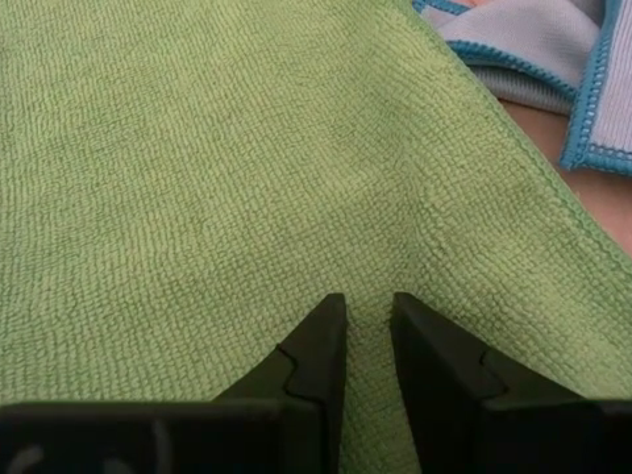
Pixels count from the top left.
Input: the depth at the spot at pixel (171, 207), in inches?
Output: 5.1
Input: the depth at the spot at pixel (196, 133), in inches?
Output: 5.6
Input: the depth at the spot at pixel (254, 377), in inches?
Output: 2.6
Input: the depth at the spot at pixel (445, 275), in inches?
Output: 4.2
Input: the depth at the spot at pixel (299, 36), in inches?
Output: 6.1
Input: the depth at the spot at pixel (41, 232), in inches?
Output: 5.2
